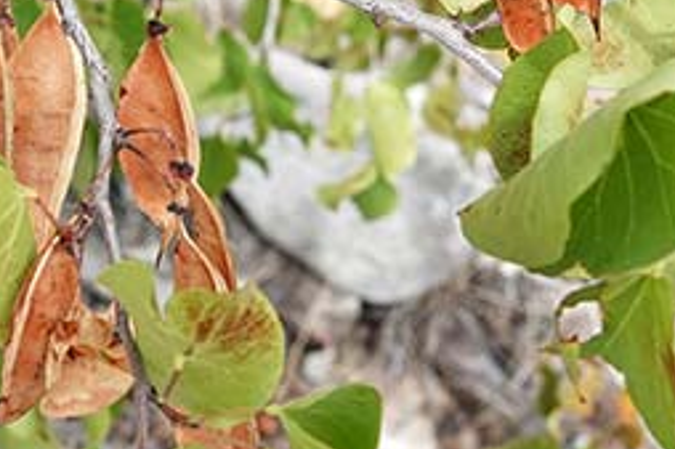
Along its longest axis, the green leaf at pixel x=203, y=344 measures 3.8 cm.
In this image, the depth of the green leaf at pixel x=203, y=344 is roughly 49.2 cm.
